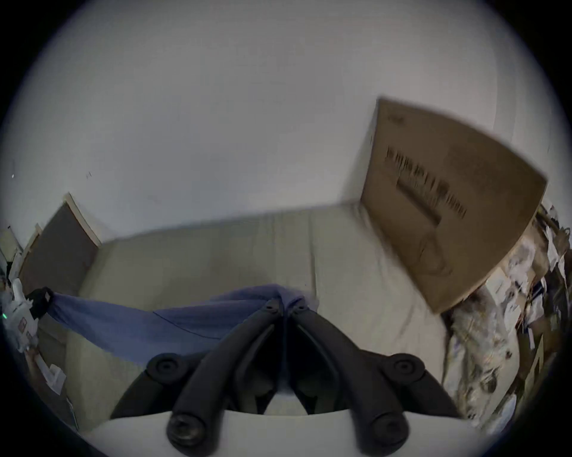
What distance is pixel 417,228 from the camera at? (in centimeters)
About 42.2cm.
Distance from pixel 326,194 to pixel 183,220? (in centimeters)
Close to 63.5cm.
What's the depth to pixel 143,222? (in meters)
Maybe 0.611m.
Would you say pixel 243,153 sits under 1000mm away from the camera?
yes
